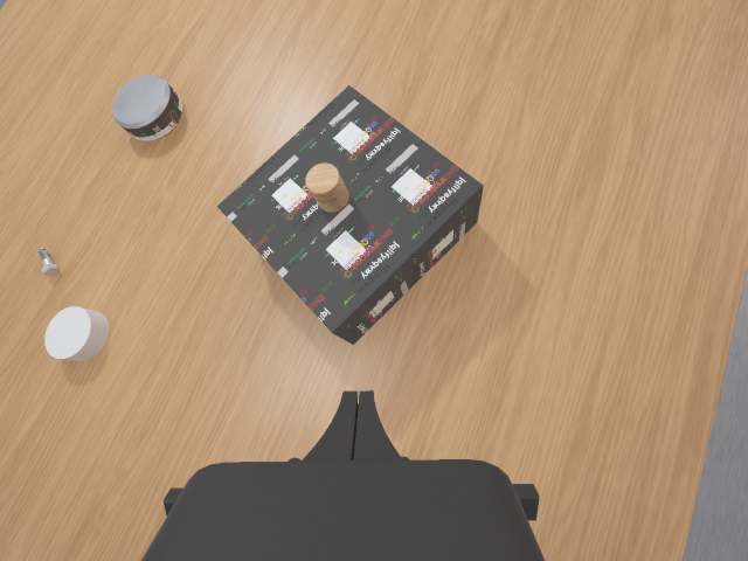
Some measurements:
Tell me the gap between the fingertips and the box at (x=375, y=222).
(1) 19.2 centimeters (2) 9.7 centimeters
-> 1
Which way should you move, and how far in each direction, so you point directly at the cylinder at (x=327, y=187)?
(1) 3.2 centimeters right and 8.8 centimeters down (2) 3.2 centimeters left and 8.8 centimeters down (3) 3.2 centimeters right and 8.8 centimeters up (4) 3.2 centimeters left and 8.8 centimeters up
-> 4
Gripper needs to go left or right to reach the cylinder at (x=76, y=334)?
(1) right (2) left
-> 2
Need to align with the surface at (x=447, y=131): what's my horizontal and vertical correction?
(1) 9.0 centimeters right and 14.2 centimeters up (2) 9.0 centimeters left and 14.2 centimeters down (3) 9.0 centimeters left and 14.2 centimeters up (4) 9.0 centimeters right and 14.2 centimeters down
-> 1
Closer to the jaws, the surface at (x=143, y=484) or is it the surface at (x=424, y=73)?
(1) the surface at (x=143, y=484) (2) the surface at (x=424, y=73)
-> 1
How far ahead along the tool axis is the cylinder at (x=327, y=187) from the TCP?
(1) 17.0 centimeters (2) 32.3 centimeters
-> 1
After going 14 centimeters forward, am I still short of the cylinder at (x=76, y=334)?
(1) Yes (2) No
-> 1
